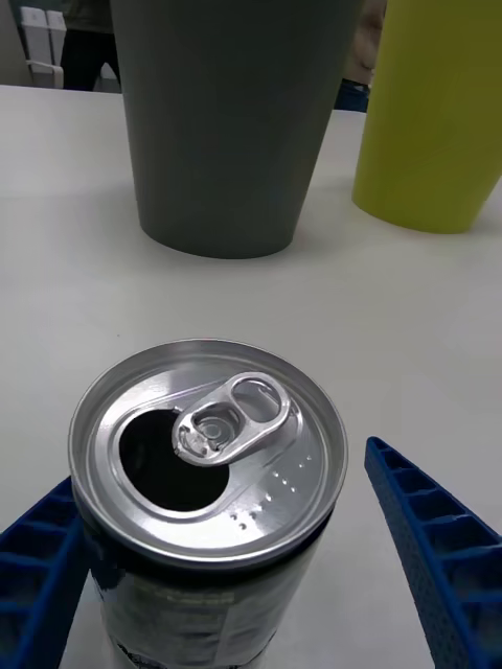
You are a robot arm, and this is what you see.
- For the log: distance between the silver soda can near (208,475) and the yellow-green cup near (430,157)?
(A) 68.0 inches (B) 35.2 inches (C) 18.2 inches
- (C)
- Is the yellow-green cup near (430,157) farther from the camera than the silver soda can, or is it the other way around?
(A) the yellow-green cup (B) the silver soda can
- (A)
